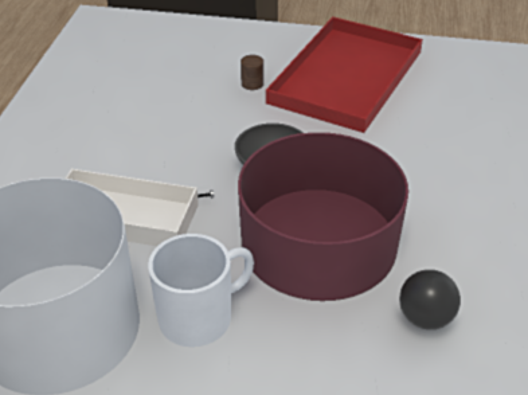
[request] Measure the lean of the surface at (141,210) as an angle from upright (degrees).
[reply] approximately 90°
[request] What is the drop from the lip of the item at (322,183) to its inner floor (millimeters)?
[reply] approximately 92 millimetres
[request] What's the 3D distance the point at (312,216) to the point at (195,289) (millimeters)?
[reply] approximately 255 millimetres
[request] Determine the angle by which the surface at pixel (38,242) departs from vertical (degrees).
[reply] approximately 0°
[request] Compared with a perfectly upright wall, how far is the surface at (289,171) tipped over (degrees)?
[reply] approximately 1°
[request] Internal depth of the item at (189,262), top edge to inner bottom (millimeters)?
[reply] approximately 86 millimetres
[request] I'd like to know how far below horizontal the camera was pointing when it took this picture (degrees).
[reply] approximately 42°
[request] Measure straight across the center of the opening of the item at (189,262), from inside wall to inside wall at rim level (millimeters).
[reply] approximately 78 millimetres
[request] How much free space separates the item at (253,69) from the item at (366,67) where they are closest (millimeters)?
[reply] approximately 25 millimetres
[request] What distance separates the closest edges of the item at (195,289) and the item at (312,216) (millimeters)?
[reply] approximately 16 millimetres
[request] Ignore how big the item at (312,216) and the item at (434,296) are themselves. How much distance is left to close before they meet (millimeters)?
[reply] approximately 37 millimetres
